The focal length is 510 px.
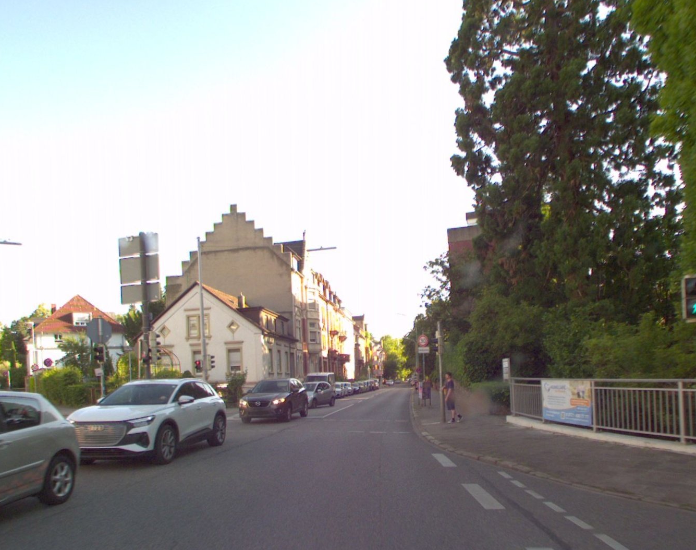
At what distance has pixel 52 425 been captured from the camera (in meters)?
6.02

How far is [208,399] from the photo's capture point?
11435 mm

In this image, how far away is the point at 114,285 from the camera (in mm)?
18701

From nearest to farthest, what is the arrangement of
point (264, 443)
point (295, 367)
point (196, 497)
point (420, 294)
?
1. point (196, 497)
2. point (264, 443)
3. point (420, 294)
4. point (295, 367)

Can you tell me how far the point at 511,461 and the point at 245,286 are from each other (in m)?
48.1

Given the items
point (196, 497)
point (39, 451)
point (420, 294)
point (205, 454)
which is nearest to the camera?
point (39, 451)

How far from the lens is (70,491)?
6159 mm

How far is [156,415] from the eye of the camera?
8.91m

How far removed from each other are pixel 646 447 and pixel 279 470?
6.83 metres

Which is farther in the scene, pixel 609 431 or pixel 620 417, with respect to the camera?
pixel 620 417

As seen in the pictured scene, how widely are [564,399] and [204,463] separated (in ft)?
27.6

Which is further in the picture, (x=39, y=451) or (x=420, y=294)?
(x=420, y=294)

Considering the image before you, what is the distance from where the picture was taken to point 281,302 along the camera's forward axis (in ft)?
177

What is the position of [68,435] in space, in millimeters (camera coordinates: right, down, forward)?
(-3617, 2019, 6263)

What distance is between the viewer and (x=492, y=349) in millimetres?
22024

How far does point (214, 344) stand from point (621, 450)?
121 ft

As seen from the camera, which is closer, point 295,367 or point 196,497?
point 196,497

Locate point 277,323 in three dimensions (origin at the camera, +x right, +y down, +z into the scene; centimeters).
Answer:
(-676, 459, 4812)

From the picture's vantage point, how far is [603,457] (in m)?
8.46

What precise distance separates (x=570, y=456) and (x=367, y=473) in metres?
3.76

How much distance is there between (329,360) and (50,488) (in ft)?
223

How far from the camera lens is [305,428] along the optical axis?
15477 mm

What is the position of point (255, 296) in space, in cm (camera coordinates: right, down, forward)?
(-997, 230, 5441)
